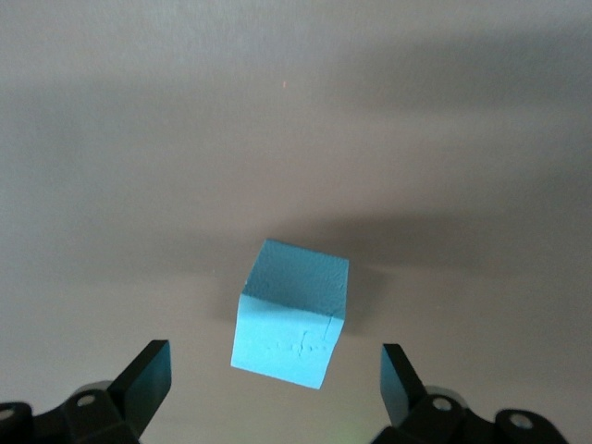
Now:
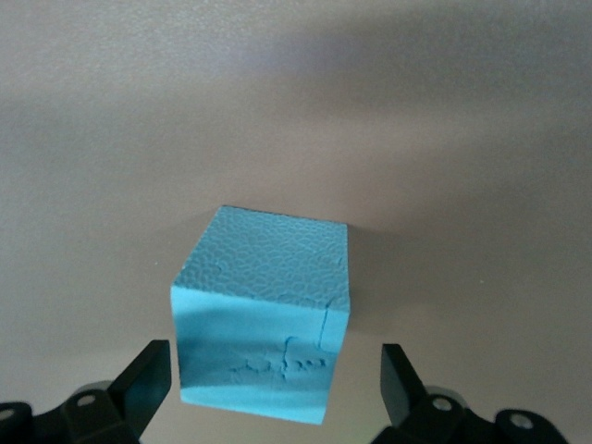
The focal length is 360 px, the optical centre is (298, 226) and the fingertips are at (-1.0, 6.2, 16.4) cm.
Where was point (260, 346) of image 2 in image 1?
[287, 334]
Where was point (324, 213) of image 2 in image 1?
[334, 251]
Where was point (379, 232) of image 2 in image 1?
[370, 269]
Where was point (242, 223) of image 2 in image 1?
[280, 253]
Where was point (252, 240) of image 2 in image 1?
[287, 267]
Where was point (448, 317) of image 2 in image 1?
[413, 329]
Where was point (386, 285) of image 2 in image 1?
[371, 303]
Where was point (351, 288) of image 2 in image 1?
[347, 305]
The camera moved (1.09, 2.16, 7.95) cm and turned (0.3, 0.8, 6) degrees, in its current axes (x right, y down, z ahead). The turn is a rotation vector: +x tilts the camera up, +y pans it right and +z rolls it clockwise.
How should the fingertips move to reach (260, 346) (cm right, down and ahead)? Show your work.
Same point in image 1: (287, 334)
Lens distortion: small
Without the rotation = (287, 334) rotated by (-0.3, -0.8, -6) degrees = (293, 337)
Disparity in x = 293 - 260 = 33 px
Pixels from centre = 293 - 298 = -5 px
Depth = (focal length · move right - pixels from centre · move ahead) / disparity = (360 · 1.09 - (-5) · 7.95) / 33 = (392.4 - (-39.75)) / 33 = 432.15 / 33 = 13.1 cm
Right of the camera = (x - centre x) · depth / focal length = (260 - 298) · 13.1 / 360 = -1.4 cm
Down from the camera = (y - centre y) · depth / focal length = (346 - 226) · 13.1 / 360 = 4.4 cm
Offset = (right, down, depth) - fingertips = (-1.4, 4.4, 13.1) - (-1.0, 6.2, 16.4) = (-0.4, -1.8, -3.3) cm
Is that point where the fingertips would close? no
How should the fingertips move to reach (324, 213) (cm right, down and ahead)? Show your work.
Same point in image 1: (334, 251)
Lens distortion: small
Without the rotation = (334, 251) rotated by (-0.3, -0.8, -6) degrees = (331, 249)
Disparity in y = 249 - 213 = 36 px
Pixels from centre = 249 - 226 = 23 px
Depth = (focal length · move down - pixels from centre · move ahead) / disparity = (360 · 2.16 - 23 · 7.95) / 36 = (777.6 - 182.85) / 36 = 594.75 / 36 = 16.5 cm
Right of the camera = (x - centre x) · depth / focal length = (324 - 298) · 16.5 / 360 = 1.2 cm
Down from the camera = (y - centre y) · depth / focal length = (213 - 226) · 16.5 / 360 = -0.6 cm
Offset = (right, down, depth) - fingertips = (1.2, -0.6, 16.5) - (-1.0, 6.2, 16.4) = (2.2, -6.8, 0.1) cm
Is that point where the fingertips would close? no
